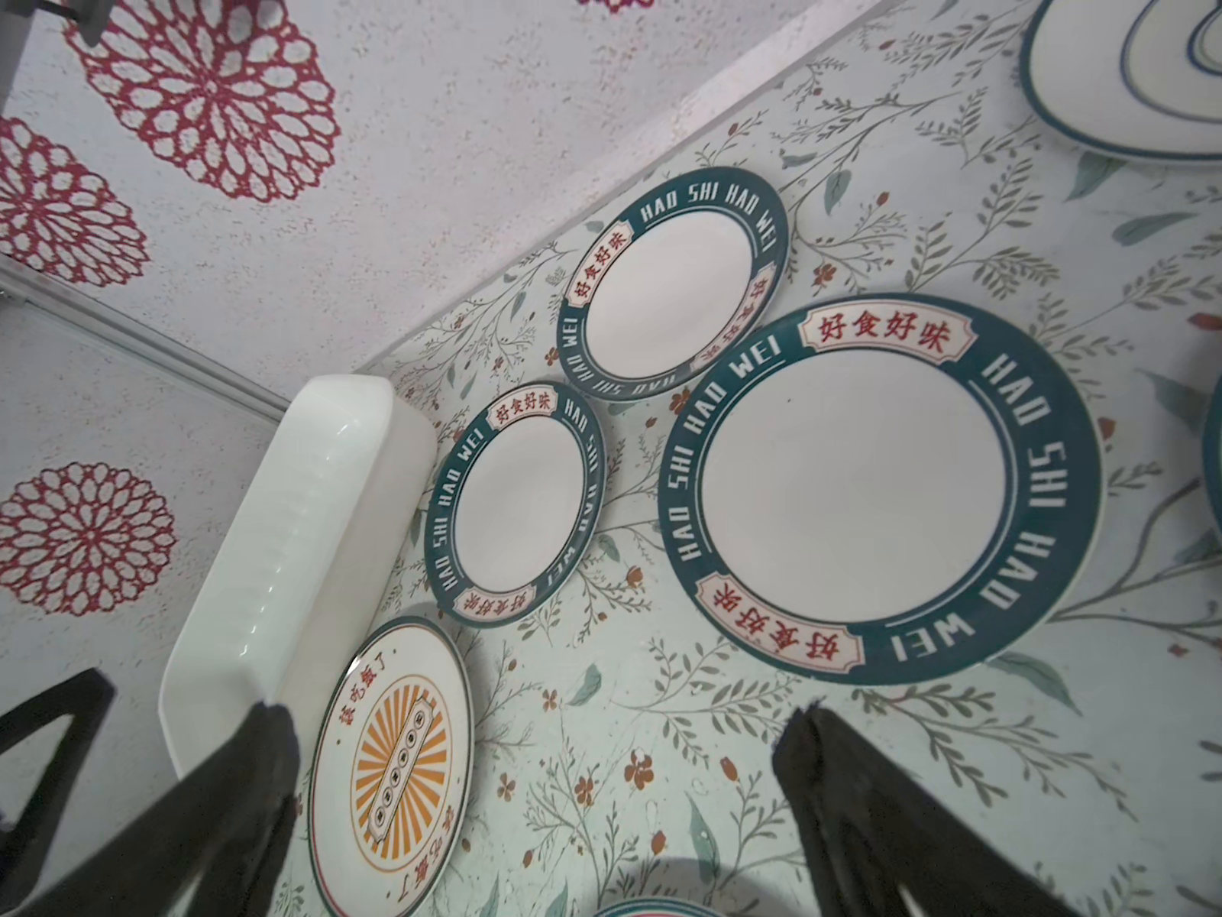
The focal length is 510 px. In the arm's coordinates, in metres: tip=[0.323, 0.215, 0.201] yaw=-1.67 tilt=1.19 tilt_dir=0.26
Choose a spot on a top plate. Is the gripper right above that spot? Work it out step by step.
Top plate: at (1159, 78)
Where the gripper would land: (840, 772)
Error right in the image: about 0.210 m
Error up in the image: about 0.245 m
Image right, in the arm's axes = (cos(yaw), sin(yaw)) = (cos(-1.67), sin(-1.67)) = (-0.099, -0.995)
Image up, in the arm's axes = (-sin(yaw), cos(yaw)) = (0.995, -0.099)
Move = error right * image right + error up * image up = 0.210 * (-0.099, -0.995) + 0.245 * (0.995, -0.099) = (0.223, -0.233) m
New position = tip + move = (0.323, 0.215) + (0.223, -0.233) = (0.546, -0.018) m
Distance to move = sqrt(0.223^2 + (-0.233)^2) = 0.323 m
Lined up (within 0.02 m)? 0.323 >= 0.02, so no
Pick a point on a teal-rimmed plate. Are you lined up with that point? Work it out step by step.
Teal-rimmed plate: at (522, 472)
Where the gripper would land: (840, 772)
Error right in the image: about -0.172 m
Error up in the image: about 0.196 m
Image right, in the arm's axes = (cos(yaw), sin(yaw)) = (cos(-1.67), sin(-1.67)) = (-0.099, -0.995)
Image up, in the arm's axes = (-sin(yaw), cos(yaw)) = (0.995, -0.099)
Move = error right * image right + error up * image up = -0.172 * (-0.099, -0.995) + 0.196 * (0.995, -0.099) = (0.212, 0.152) m
New position = tip + move = (0.323, 0.215) + (0.212, 0.152) = (0.535, 0.367) m
Distance to move = sqrt(0.212^2 + 0.152^2) = 0.261 m
Lined up (within 0.02 m)? 0.261 >= 0.02, so no
